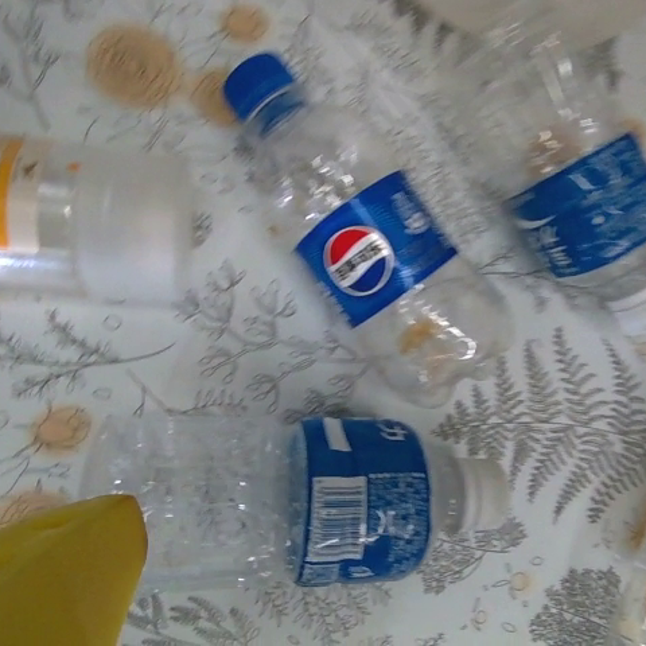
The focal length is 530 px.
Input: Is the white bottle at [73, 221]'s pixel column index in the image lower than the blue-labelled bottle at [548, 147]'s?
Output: yes
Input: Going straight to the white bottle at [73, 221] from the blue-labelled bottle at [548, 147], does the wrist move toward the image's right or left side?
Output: left
